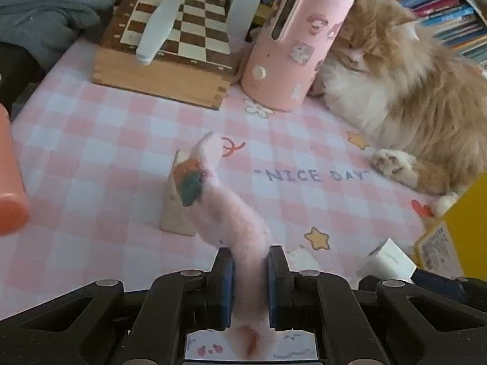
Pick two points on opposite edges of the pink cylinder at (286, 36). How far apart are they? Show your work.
Actual size ≈ 8.0 cm
Edge pixels: (263, 25), (325, 56)
Size in the image = √((325 − 263)² + (56 − 25)²) = 69 px
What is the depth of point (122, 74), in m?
0.377
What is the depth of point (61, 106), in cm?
34.0
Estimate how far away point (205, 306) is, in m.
0.092
